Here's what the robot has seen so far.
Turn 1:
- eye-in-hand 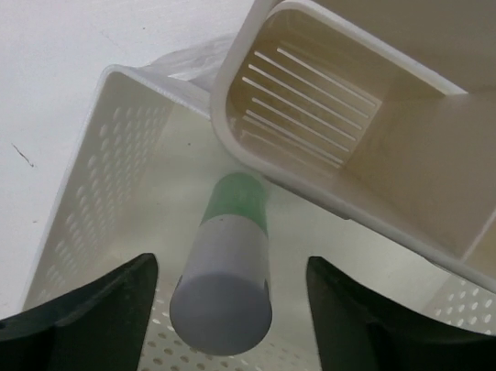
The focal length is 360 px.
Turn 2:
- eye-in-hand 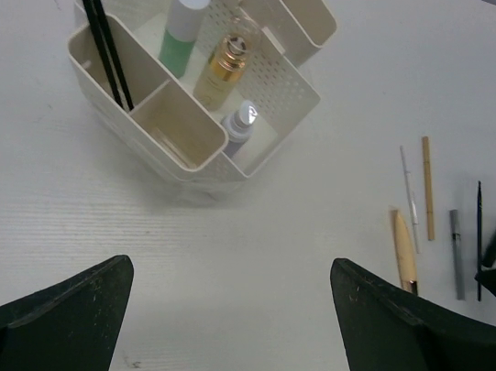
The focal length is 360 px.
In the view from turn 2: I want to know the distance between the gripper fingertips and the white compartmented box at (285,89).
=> 10.6 inches.
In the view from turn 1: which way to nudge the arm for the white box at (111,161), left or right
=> Left.
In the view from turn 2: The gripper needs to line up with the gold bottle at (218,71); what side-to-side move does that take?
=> Left 0.8 inches.
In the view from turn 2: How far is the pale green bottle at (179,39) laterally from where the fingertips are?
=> Left 2.2 inches.
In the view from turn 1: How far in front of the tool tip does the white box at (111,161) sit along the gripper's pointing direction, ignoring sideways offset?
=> 1.0 inches.
